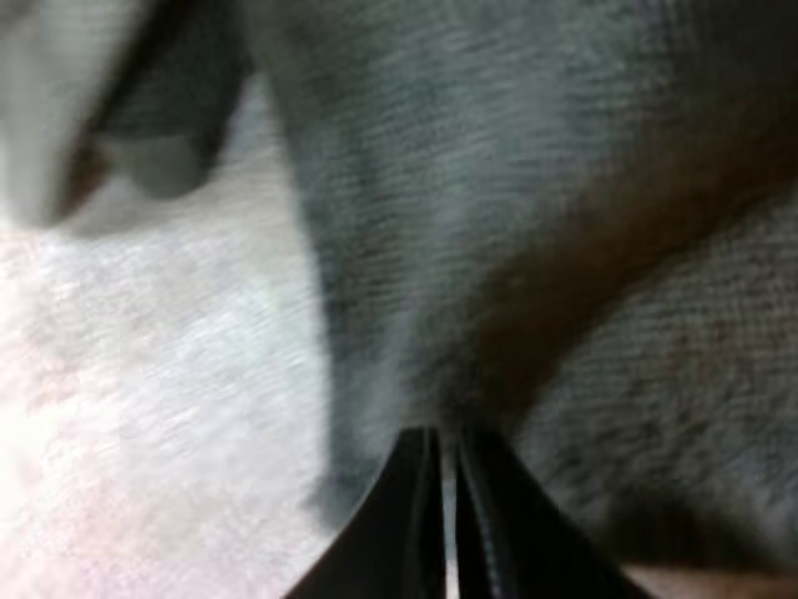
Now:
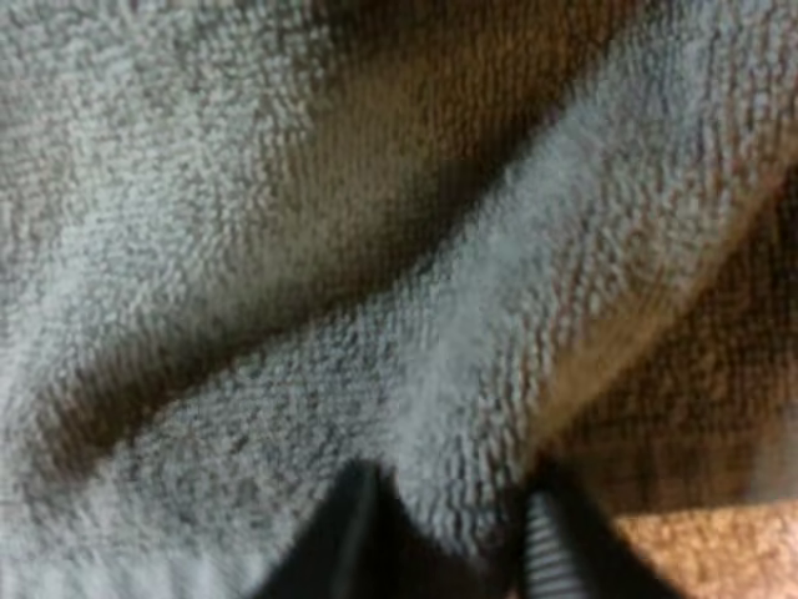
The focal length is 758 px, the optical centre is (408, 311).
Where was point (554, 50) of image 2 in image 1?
out of view
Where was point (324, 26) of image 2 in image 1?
out of view
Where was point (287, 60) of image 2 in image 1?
out of view
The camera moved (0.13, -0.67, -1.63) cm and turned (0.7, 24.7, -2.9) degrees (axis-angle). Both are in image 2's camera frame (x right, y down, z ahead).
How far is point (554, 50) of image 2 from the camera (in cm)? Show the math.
Same point in image 1: out of view, so can't triangulate
Depth ≈ 12.4 cm
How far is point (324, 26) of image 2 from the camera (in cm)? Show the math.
Same point in image 1: out of view, so can't triangulate
Depth ≈ 12.0 cm
